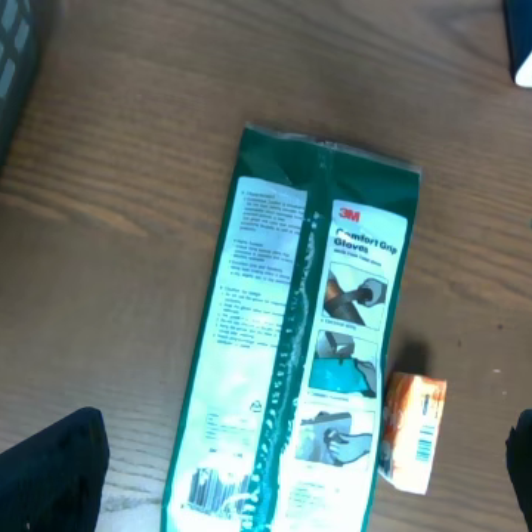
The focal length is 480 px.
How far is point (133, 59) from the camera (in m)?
0.39
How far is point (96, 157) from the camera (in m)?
0.37
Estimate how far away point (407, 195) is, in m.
0.36
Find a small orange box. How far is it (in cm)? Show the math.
Pixel: (414, 404)
Opposite edges: (398, 488), (420, 375)
Span in pixels = sqrt((420 - 398)**2 + (488 - 375)**2) = 115 px
Physical span ~ 7.5 cm
Depth = focal length * physical span / span in pixels = 480 * 7.5 / 115 = 31.3 cm
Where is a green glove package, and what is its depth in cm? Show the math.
Pixel: (274, 463)
Opposite edges: (201, 327), (384, 360)
Span in pixels = sqrt((384 - 201)**2 + (360 - 327)**2) = 186 px
Physical span ~ 12.9 cm
Depth = focal length * physical span / span in pixels = 480 * 12.9 / 186 = 33.3 cm
